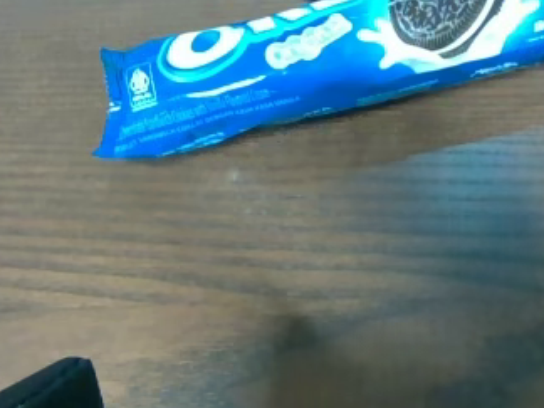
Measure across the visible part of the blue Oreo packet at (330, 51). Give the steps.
True span ≈ 4.0 cm
Edges: (319, 1), (344, 109)
Apparent span = √((344 − 319)² + (109 − 1)²) = 111 px
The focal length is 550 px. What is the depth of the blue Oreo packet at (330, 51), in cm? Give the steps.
Distance from the camera = focal length × true span ÷ apparent span = 550 × 4.0 ÷ 111 = 19.8 cm
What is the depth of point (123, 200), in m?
0.21
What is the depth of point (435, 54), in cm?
19.6
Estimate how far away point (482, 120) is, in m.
0.22
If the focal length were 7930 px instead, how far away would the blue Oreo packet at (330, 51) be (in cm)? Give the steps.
Distance from the camera = focal length × true span ÷ apparent span = 7930 × 4.0 ÷ 111 = 285.8 cm
